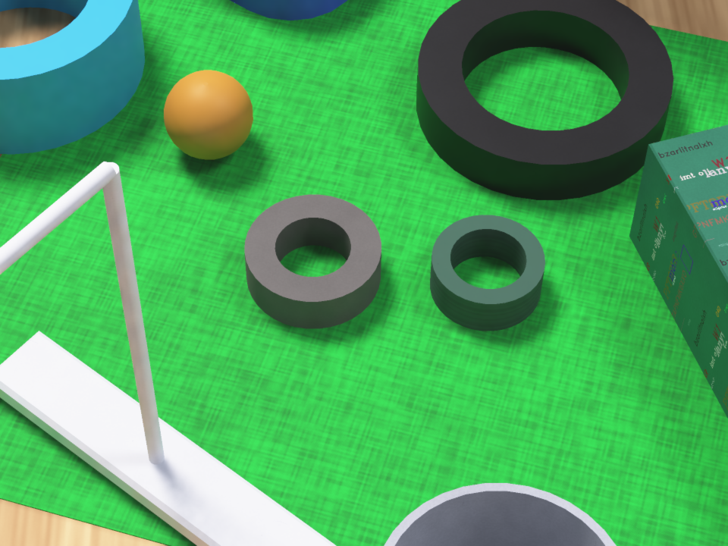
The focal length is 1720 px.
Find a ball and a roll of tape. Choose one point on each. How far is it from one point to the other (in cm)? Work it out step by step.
Ball: pixel (208, 114), depth ≈ 74.7 cm
Roll of tape: pixel (493, 244), depth ≈ 73.7 cm
Gap in the image plane ≈ 13.6 cm
Depth gap = 74.7 - 73.7 = 1.0 cm
Straight-line distance = √(gap in the image plane² + depth gap²) = √(13.6² + 1.0²) = 13.6 cm
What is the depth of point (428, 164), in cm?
77.6
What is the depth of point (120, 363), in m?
0.708
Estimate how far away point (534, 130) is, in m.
0.757
